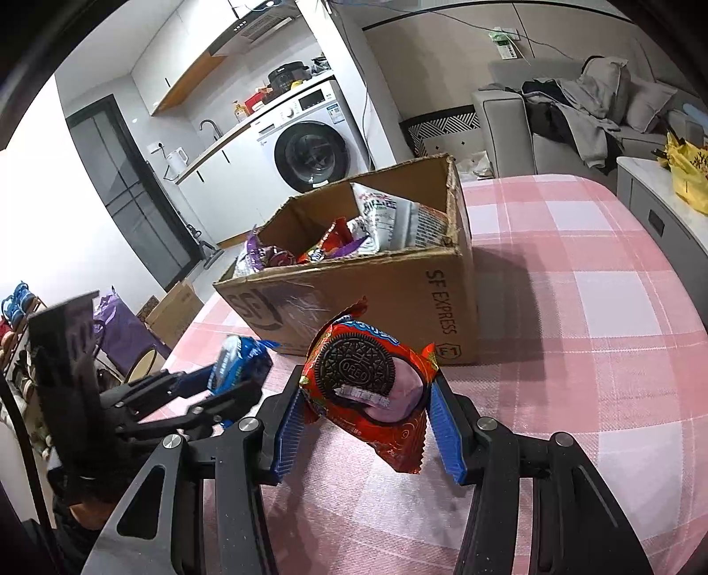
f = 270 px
Prompt: What distance separates the red pack located at 370,385 from the camera?
Response: approximately 0.108m

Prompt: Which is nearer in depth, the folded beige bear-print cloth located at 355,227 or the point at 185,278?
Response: I can't see the folded beige bear-print cloth here.

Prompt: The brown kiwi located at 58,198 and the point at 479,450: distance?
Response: This image doesn't seem to have a brown kiwi in it.

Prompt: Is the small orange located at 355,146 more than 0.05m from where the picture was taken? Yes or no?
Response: There isn't a small orange in this view.

